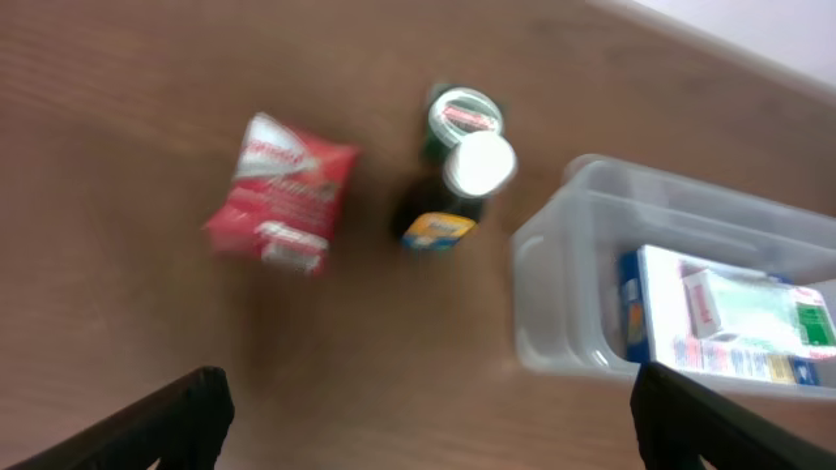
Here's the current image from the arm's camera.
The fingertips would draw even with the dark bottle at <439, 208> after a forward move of 16.2 cm.
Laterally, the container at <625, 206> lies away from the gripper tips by 14.9 cm to the right.
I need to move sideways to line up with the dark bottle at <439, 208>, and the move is 1.1 cm to the right.
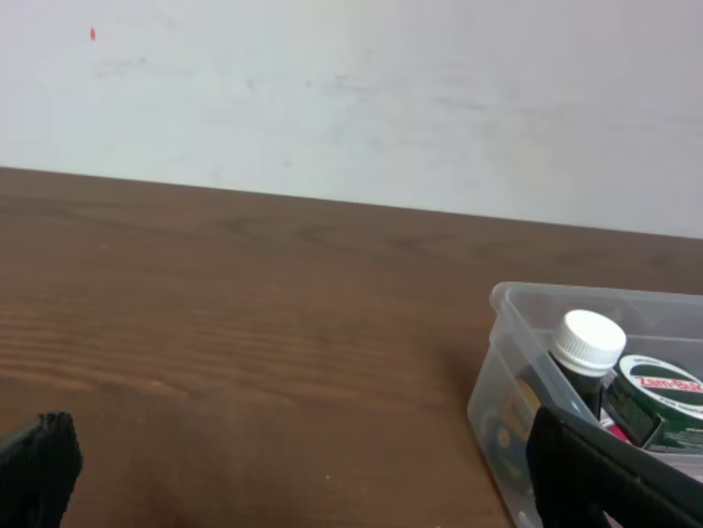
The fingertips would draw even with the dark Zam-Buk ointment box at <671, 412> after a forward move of 12.5 cm.
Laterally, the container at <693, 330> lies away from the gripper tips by 27.3 cm to the right.
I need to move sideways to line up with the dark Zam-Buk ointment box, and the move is 20.8 cm to the right.
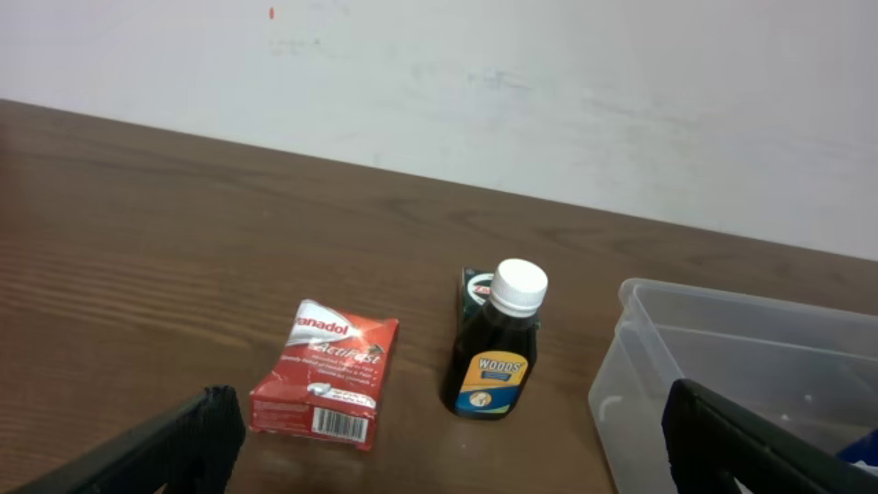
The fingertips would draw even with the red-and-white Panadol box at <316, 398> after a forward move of 11.3 cm.
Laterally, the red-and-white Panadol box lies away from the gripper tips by 6.9 cm to the left.
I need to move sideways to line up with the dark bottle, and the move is 3.2 cm to the right.
